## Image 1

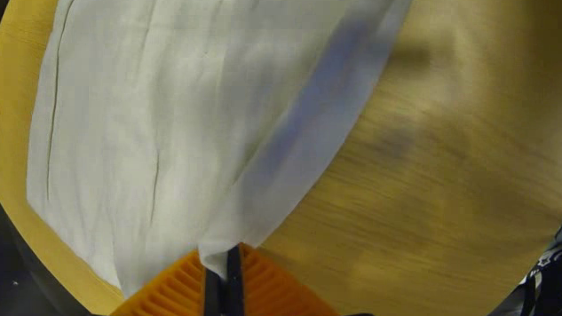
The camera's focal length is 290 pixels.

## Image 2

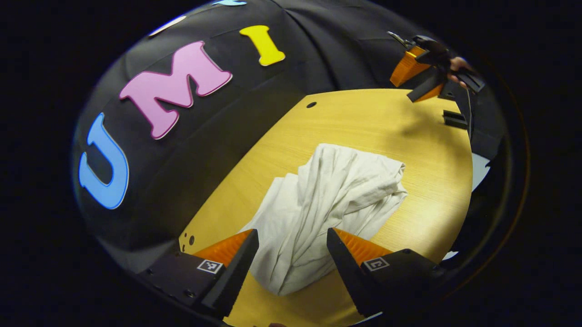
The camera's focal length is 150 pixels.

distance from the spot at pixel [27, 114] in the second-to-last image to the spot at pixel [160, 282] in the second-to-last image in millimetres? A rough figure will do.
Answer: 289
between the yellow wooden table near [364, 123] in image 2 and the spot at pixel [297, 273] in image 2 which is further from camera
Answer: yellow wooden table near [364, 123] in image 2
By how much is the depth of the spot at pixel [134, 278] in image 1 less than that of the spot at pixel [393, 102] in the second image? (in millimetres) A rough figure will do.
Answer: 215
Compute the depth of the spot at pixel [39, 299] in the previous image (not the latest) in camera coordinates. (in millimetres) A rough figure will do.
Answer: 408
